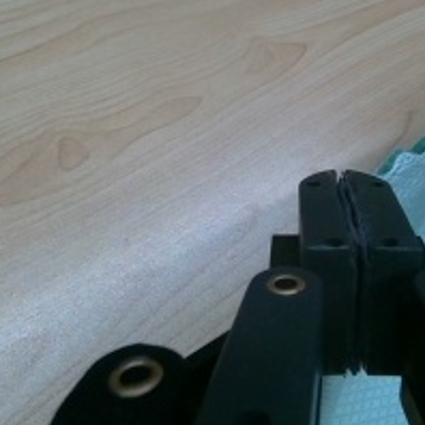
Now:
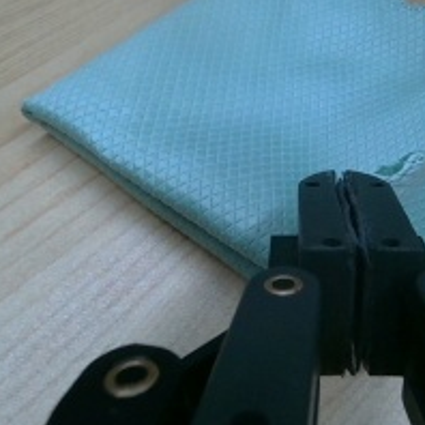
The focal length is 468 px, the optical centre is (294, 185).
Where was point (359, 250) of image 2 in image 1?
on the gripper
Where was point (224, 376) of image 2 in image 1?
on the gripper
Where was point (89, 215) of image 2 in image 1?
out of view
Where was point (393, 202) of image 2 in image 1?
on the gripper
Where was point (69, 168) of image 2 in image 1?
out of view
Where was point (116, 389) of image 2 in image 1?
on the gripper
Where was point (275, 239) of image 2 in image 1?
on the gripper
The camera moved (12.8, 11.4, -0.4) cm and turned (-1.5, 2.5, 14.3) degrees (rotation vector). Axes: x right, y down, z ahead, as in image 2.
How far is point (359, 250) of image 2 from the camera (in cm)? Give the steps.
In image 1: it moves with the camera, so can't triangulate
Depth ≈ 8.3 cm
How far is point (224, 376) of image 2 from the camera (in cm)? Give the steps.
In image 1: it moves with the camera, so can't triangulate
Depth ≈ 5.4 cm
